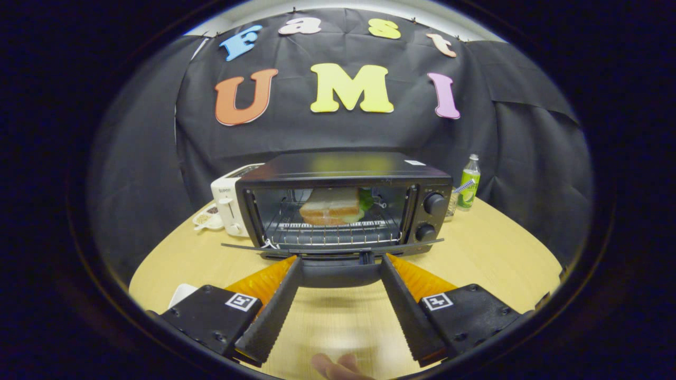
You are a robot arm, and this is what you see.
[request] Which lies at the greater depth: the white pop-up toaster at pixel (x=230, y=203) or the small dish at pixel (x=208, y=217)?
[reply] The small dish.
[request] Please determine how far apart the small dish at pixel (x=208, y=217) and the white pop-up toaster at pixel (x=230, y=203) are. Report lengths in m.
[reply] About 0.198 m.
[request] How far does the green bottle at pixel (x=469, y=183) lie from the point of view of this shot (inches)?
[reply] About 15.8 in.
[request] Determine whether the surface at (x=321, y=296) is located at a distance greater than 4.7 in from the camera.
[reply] Yes.
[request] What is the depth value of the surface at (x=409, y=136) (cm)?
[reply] About 69.8 cm.
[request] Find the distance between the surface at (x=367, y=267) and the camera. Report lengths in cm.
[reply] About 14.0 cm.
